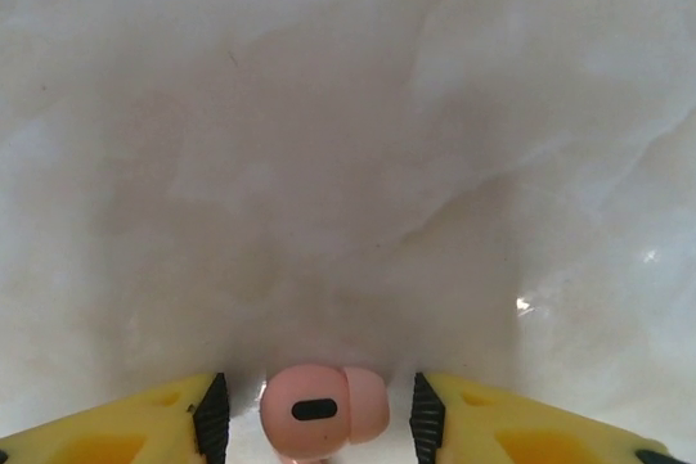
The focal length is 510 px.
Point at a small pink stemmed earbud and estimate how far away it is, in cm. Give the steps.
Position in the image: (317, 408)
Edges: (268, 437), (375, 437)
Size in the image = 375 - 268 = 107 px
Actual size ≈ 1.8 cm
Depth = focal length · actual size / size in the image = 510 · 1.8 / 107 = 8.6 cm
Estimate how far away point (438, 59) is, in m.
0.076
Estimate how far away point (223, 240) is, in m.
0.085
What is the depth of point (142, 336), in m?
0.090
